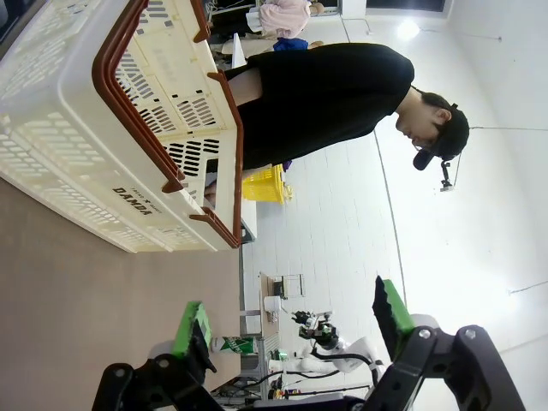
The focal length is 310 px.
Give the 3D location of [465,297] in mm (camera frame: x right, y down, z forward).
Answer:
(2595, 1187, 3548)

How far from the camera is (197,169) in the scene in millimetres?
559

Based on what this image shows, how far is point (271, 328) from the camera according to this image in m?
2.614

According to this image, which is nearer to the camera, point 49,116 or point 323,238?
point 49,116

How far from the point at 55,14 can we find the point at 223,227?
0.347 metres

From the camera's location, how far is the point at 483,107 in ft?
13.330

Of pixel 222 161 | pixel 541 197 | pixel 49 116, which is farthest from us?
pixel 541 197

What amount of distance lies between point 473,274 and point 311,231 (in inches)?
94.23

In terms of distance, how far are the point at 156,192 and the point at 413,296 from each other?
13.514 ft

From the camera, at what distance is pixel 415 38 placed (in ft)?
15.350

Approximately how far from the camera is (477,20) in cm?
391.0

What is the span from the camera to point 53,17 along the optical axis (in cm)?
22.3

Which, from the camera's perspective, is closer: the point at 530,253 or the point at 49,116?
the point at 49,116

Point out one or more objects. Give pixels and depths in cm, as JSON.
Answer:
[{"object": "can", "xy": [231, 344], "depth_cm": 88.0}, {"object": "basket", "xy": [110, 128], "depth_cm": 19.7}]

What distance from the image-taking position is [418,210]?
403.0 centimetres

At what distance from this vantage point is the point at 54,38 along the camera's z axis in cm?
19.4

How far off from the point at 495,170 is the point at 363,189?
2175 millimetres

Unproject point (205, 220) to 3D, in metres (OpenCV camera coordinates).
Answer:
(-0.083, 0.012, 0.367)
